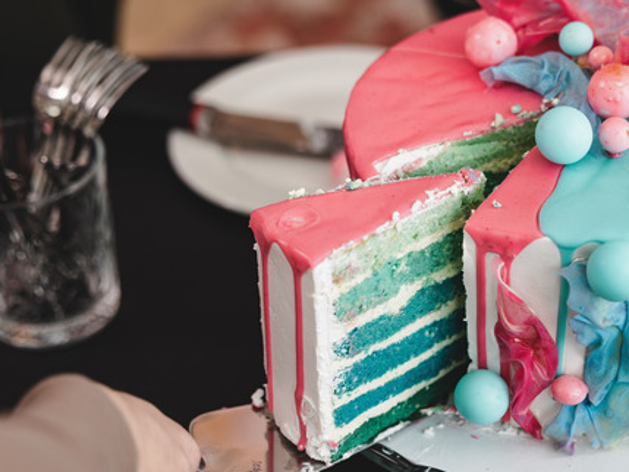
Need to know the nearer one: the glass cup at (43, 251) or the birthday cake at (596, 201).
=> The birthday cake
